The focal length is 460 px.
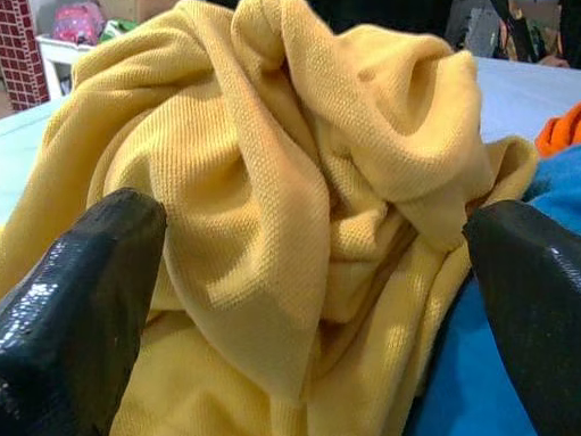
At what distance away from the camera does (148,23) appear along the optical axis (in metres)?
0.148

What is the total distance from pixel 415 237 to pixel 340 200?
23 millimetres

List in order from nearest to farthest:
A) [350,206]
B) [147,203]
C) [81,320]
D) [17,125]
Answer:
1. [81,320]
2. [147,203]
3. [350,206]
4. [17,125]

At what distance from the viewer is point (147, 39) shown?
14.0 centimetres

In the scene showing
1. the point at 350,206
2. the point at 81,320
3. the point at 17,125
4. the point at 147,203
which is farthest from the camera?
the point at 17,125

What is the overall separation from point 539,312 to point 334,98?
6.4 cm

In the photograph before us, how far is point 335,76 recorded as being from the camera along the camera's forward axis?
114mm

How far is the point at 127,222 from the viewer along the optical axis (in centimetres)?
8.3

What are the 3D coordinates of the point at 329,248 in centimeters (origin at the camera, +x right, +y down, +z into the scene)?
(0.9, 0.7, 11.1)

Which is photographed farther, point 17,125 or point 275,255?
point 17,125

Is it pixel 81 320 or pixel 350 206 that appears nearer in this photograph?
pixel 81 320

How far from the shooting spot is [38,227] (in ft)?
0.384

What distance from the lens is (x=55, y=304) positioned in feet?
0.200

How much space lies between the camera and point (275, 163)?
0.349 feet

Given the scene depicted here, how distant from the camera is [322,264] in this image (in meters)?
0.108

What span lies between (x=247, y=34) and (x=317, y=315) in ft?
0.254

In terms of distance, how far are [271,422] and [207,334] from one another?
0.088 feet

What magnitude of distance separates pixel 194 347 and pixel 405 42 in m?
0.108

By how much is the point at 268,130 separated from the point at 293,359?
0.054m

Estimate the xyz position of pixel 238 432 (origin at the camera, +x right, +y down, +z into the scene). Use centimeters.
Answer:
(-1.2, 5.1, 11.1)

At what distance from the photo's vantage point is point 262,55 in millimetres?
126

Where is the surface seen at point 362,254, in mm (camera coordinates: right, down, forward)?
(17, 9, 113)

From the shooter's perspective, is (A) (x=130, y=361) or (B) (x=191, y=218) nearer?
(A) (x=130, y=361)
